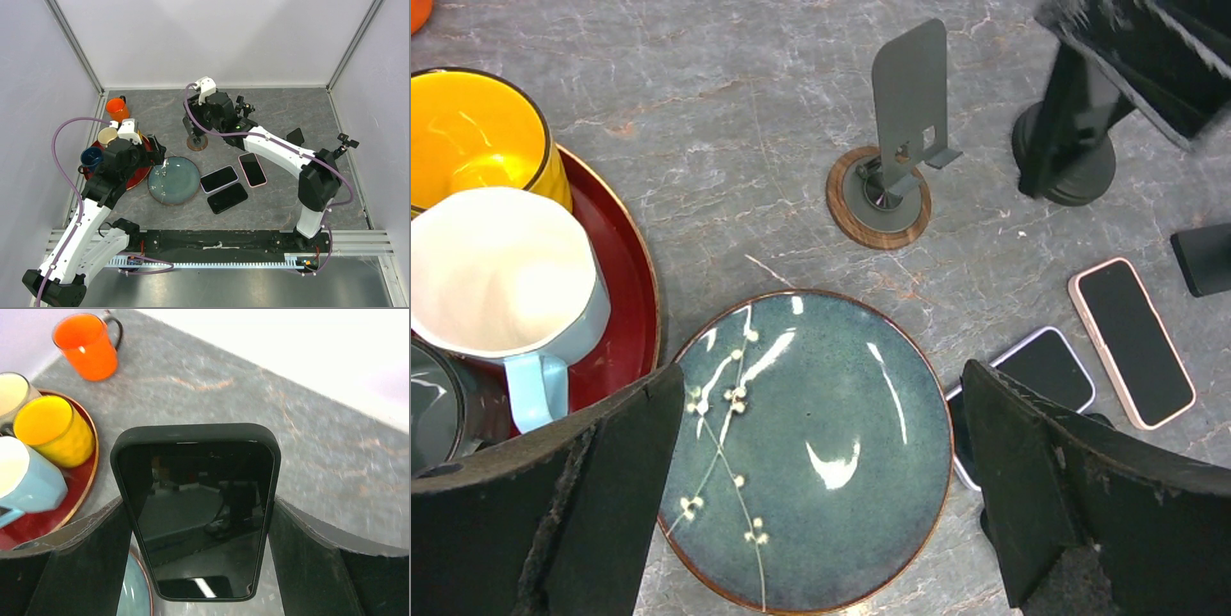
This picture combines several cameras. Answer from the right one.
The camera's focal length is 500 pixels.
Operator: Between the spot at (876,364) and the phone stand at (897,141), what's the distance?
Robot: 16.0 centimetres.
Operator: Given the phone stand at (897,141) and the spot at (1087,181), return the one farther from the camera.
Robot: The spot at (1087,181).
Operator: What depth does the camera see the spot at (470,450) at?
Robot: 23.4 centimetres.
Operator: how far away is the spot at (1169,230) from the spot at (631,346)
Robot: 53.2 centimetres.
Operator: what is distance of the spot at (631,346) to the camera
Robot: 33.9 centimetres.
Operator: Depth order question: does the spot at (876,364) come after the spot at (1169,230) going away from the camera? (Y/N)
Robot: N.
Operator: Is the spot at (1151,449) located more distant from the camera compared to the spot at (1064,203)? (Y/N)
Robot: N.
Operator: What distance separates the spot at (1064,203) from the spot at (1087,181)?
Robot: 3.1 centimetres.
